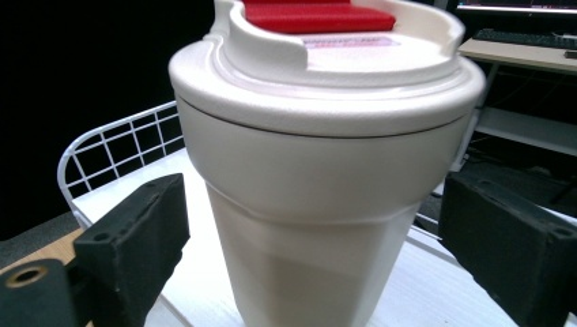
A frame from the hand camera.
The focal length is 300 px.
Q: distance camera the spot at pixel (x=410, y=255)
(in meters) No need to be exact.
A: 0.21 m
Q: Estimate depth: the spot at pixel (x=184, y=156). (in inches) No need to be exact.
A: 12 in
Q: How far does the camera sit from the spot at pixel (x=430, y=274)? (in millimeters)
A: 195 mm
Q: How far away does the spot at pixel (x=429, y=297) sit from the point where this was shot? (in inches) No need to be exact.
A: 7 in
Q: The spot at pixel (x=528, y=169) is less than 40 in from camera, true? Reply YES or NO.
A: NO
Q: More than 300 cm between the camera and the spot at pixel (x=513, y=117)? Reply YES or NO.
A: NO
